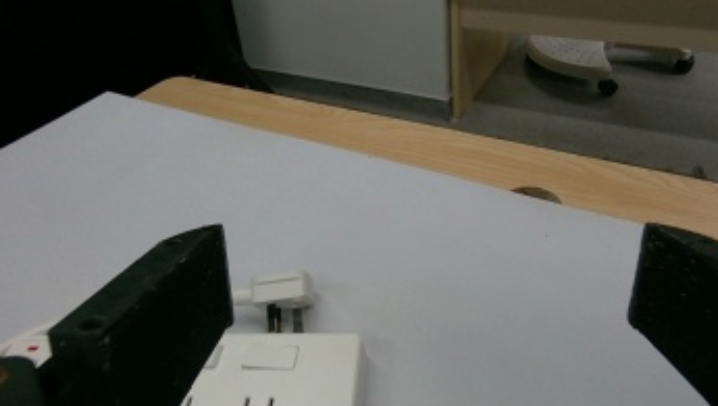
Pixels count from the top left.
the point at (x=660, y=63) depth beyond the point at (x=425, y=398) = 143.1 cm
depth at the point at (x=460, y=46) = 143.5 cm
farther item, the point at (x=321, y=163) vs the point at (x=694, y=11) = the point at (x=694, y=11)
